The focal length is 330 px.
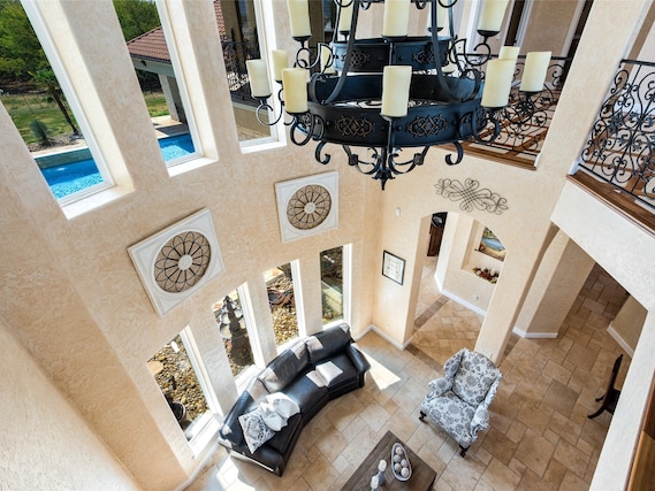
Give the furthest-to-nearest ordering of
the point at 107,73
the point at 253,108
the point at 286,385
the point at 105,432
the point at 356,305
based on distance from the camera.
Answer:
the point at 356,305 → the point at 286,385 → the point at 253,108 → the point at 105,432 → the point at 107,73

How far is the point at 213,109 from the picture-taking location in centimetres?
321

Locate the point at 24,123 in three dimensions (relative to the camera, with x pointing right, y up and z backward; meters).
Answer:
(-2.18, 0.88, -2.50)

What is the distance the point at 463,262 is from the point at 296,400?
4094mm

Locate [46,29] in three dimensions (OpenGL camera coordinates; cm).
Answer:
(-193, 149, -237)

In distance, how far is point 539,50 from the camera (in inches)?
277

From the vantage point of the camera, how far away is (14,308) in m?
2.23

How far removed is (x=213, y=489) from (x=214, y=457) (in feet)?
1.26

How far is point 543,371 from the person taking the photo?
5370 mm

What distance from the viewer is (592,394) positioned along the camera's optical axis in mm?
4995

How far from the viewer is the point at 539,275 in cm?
536

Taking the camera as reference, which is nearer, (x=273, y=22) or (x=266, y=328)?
(x=273, y=22)

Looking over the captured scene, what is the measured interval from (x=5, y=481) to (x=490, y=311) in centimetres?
477

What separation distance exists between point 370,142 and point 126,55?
2.31 metres

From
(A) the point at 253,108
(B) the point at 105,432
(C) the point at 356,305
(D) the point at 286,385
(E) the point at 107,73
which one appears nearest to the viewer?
(E) the point at 107,73

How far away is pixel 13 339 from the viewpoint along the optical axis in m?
2.22

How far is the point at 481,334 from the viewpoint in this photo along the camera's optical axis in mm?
4897

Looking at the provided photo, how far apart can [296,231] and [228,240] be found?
37.6 inches

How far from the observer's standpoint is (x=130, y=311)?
3074 mm

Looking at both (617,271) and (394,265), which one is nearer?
(617,271)

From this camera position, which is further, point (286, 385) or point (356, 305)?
point (356, 305)

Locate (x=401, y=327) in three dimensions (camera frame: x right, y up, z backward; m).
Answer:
(1.29, -1.43, -5.79)

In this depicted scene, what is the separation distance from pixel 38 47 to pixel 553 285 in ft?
22.3
